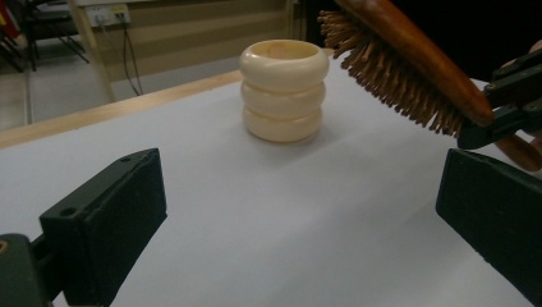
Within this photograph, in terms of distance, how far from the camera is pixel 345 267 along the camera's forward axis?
20.7 centimetres

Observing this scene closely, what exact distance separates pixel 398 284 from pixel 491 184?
0.15 metres

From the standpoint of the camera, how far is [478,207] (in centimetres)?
7.9

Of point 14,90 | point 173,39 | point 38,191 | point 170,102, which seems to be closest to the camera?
point 38,191

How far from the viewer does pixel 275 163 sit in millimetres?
310

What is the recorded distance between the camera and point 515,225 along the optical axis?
0.07 metres

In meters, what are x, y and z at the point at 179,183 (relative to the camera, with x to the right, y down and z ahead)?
(-0.093, 0.031, 0.283)

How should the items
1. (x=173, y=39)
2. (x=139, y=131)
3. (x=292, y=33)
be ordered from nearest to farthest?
(x=139, y=131) → (x=173, y=39) → (x=292, y=33)

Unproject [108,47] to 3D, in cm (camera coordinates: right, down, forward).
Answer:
(-78.8, -51.0, 133.2)

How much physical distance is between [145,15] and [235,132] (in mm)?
1322

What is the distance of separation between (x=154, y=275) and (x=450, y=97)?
231 mm

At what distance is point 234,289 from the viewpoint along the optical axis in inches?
7.62

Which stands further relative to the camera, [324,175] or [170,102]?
[170,102]

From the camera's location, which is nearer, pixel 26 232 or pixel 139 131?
pixel 26 232

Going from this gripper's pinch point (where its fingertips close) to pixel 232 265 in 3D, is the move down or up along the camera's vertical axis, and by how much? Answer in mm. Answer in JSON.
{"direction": "down", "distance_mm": 77}

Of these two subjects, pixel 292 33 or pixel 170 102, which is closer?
pixel 170 102

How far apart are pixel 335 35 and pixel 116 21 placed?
1.46 m

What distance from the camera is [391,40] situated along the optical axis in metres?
0.15

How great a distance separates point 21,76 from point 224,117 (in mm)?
3073

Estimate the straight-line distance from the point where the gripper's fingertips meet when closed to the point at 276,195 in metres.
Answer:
0.16

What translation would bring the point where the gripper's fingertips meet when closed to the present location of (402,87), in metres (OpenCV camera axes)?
(0.071, -0.048, 0.057)

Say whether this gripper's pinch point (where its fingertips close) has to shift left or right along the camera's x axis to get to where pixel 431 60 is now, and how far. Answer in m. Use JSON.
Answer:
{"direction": "right", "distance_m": 0.080}

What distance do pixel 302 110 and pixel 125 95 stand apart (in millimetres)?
1469

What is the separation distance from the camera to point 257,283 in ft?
0.65

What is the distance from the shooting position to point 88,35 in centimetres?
128.3

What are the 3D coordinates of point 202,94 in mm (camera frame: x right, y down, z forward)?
(-112, -98, 456)

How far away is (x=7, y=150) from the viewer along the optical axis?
1.078ft
